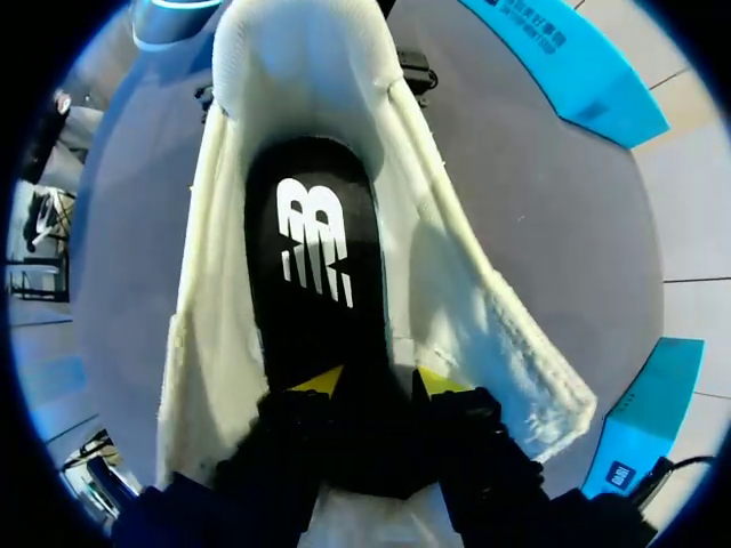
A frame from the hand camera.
point (428, 83) camera distance: 9.6 centimetres
point (471, 166) camera distance: 15.7 centimetres
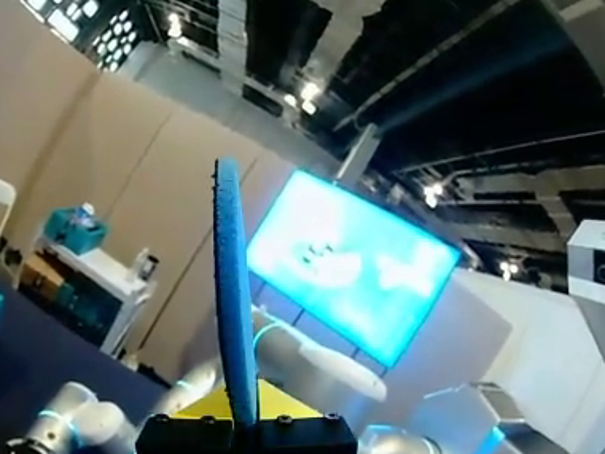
point (265, 195) camera distance: 229.0 centimetres
point (7, 343) camera distance: 60.4 centimetres
